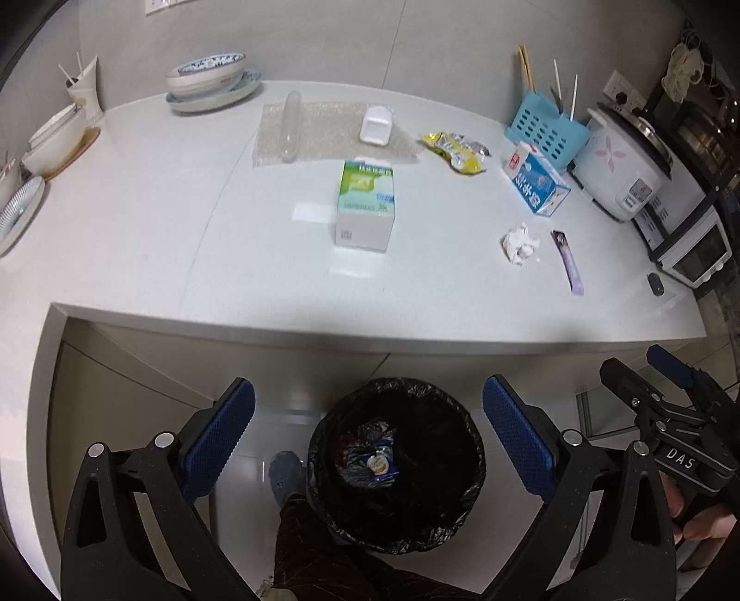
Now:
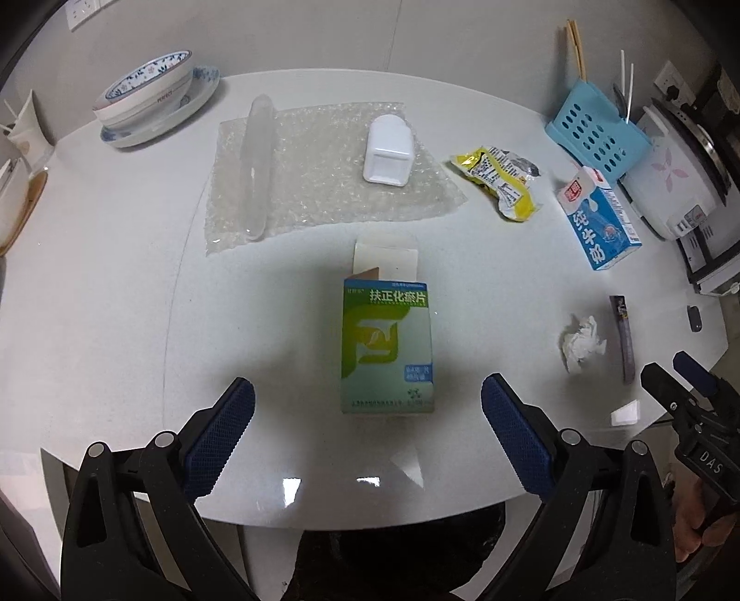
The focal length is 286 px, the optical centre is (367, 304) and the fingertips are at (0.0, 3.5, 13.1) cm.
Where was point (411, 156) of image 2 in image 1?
[390, 124]
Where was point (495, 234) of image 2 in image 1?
[449, 179]
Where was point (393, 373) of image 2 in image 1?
[369, 195]
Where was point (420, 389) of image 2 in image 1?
[385, 204]
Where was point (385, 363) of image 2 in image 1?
[365, 191]
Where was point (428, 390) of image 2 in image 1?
[391, 206]
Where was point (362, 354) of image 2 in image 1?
[351, 187]
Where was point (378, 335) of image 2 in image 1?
[362, 181]
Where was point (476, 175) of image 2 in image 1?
[436, 145]
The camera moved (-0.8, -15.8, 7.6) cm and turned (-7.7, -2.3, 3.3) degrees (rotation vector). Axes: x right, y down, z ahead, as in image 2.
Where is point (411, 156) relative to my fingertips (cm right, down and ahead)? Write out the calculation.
In image 1: (390, 124)
Lens distortion: too large to triangulate
Depth ≈ 20.8 cm
Right of the camera ≈ 3.6 cm
Down from the camera ≈ -12.0 cm
Offset = (right, down, depth) - fingertips = (3.6, -12.0, 20.8) - (0.0, 3.5, 13.1) = (3.6, -15.5, 7.7) cm
Would closing now pinch that exact spot? no
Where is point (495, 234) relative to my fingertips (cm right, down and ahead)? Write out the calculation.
In image 1: (449, 179)
Lens distortion: too large to triangulate
Depth ≈ 24.5 cm
Right of the camera ≈ 12.1 cm
Down from the camera ≈ -6.6 cm
Offset = (right, down, depth) - fingertips = (12.1, -6.6, 24.5) - (0.0, 3.5, 13.1) = (12.1, -10.1, 11.4) cm
Would closing now pinch that exact spot? no
